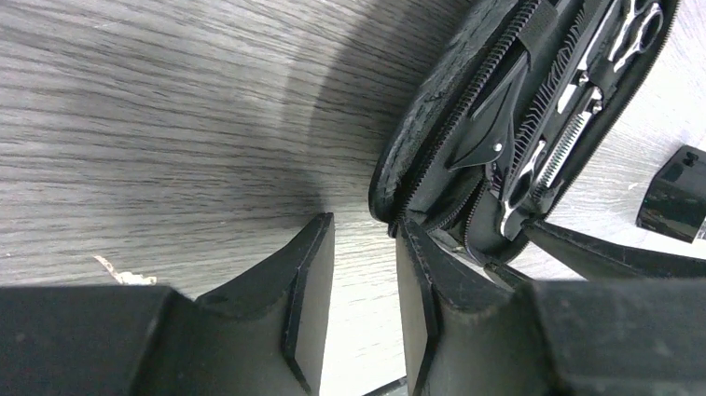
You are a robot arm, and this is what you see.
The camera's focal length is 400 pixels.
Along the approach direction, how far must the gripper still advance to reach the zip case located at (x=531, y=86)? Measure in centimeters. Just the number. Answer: 7.1
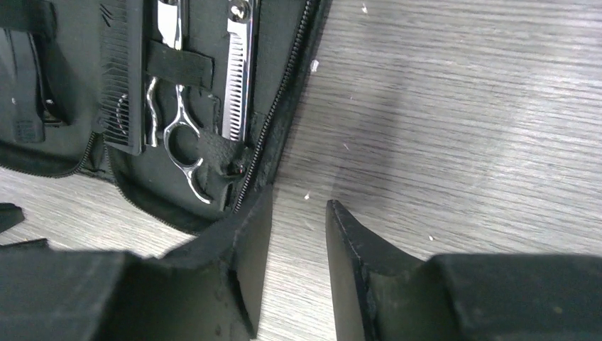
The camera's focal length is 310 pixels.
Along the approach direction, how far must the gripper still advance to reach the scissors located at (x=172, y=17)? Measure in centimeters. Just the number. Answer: 5.9
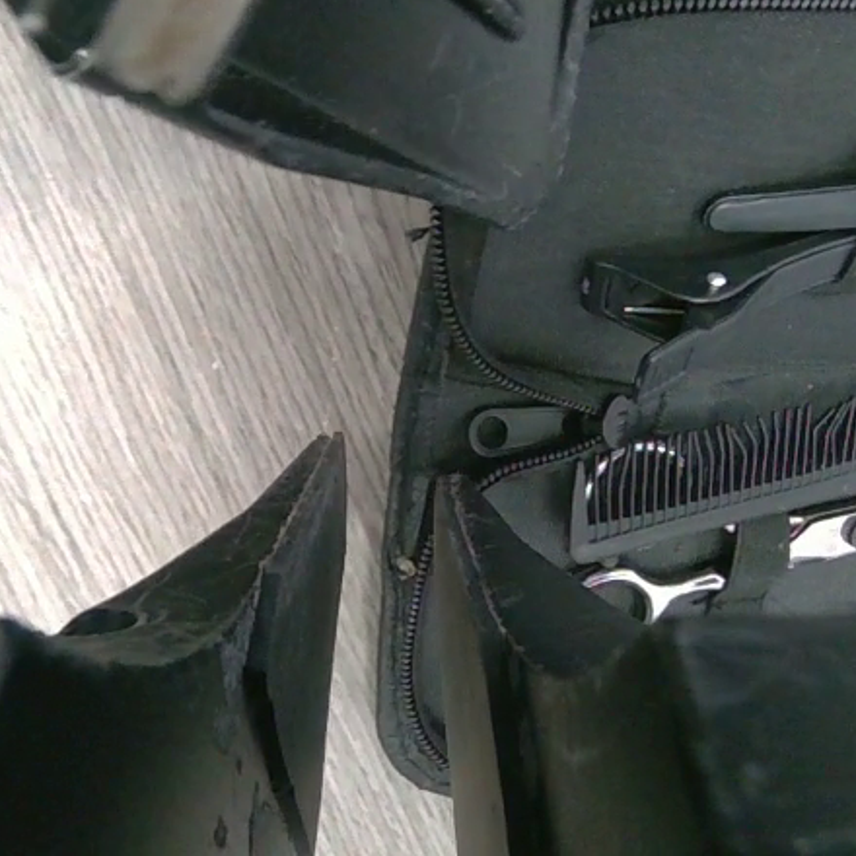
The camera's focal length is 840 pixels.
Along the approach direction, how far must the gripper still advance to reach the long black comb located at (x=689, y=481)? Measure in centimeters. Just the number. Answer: 2.5
